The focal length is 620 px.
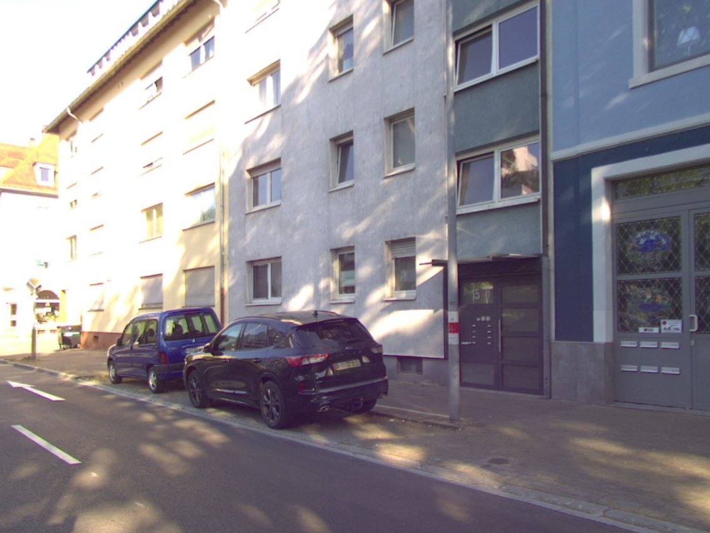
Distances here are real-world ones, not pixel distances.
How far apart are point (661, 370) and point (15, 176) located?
2017 inches

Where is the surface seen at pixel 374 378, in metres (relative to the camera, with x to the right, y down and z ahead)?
(0.28, 1.57, 8.97)

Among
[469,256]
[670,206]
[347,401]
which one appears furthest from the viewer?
[469,256]

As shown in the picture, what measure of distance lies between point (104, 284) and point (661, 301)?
2509 cm

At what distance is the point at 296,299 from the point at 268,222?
102 inches

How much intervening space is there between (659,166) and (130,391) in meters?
11.4

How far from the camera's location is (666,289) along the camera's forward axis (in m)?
9.92

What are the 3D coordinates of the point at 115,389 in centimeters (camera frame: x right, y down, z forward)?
(-570, 283, 1429)

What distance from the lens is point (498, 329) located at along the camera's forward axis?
12206mm

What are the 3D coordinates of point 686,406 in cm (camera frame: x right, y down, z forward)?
(493, 203, 956)

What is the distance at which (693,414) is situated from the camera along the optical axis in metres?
9.14

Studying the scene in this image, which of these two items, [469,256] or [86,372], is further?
[86,372]

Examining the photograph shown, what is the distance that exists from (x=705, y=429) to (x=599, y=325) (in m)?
2.59

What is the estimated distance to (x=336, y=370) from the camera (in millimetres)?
8741

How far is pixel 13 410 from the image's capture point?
10046 millimetres

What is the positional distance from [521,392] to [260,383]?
524 centimetres

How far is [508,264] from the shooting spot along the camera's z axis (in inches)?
466

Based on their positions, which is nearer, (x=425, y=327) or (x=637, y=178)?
(x=637, y=178)

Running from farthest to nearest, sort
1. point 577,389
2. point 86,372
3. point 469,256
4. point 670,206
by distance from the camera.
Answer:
1. point 86,372
2. point 469,256
3. point 577,389
4. point 670,206

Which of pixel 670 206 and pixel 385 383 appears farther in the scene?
pixel 670 206

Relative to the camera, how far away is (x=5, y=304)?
47.9 meters

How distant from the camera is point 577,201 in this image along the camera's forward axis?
35.6 ft

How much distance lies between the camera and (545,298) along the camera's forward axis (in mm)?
11452
